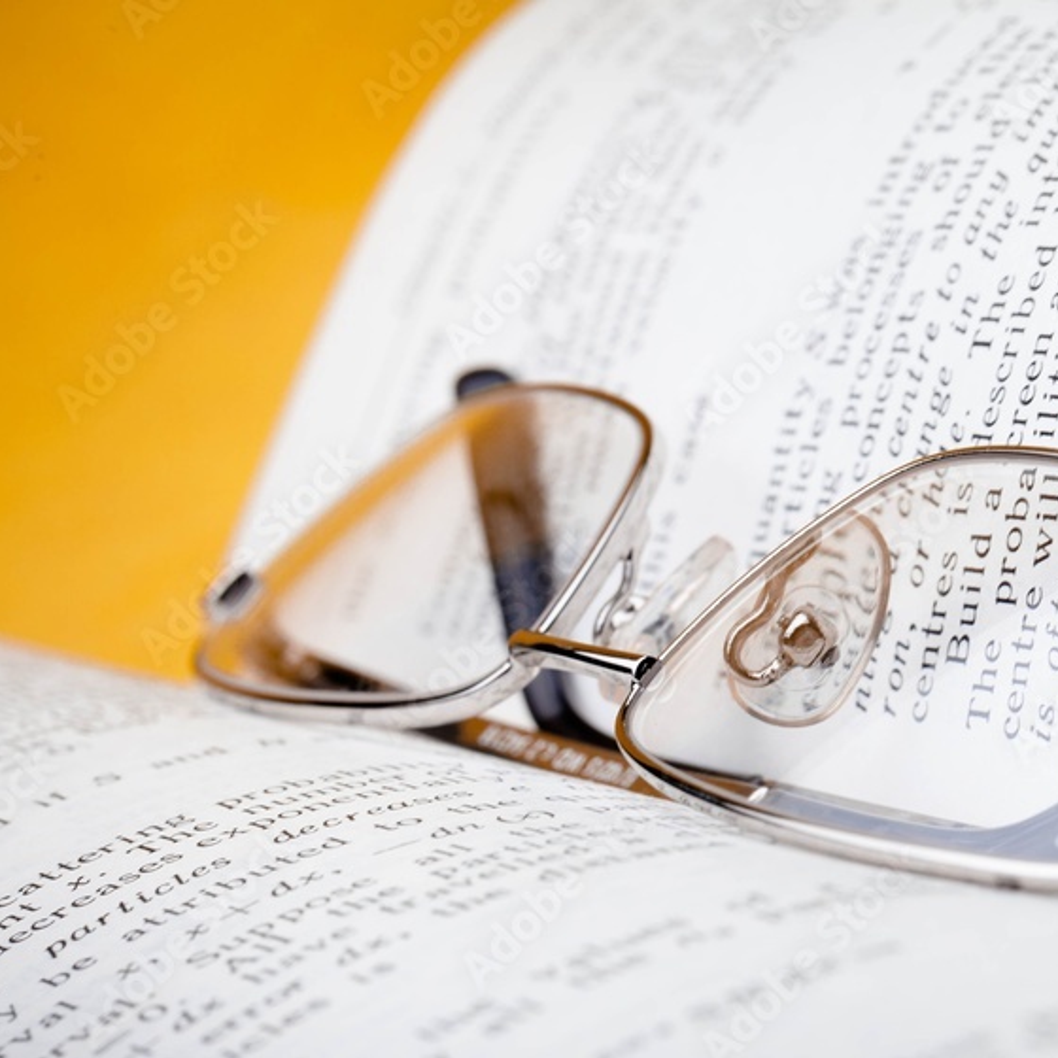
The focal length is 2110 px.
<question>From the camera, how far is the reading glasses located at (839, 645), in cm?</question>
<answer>roughly 17.3 cm</answer>
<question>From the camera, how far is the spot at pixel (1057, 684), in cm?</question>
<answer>roughly 16.2 cm</answer>
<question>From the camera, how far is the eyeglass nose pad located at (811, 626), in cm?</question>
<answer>roughly 17.4 cm</answer>
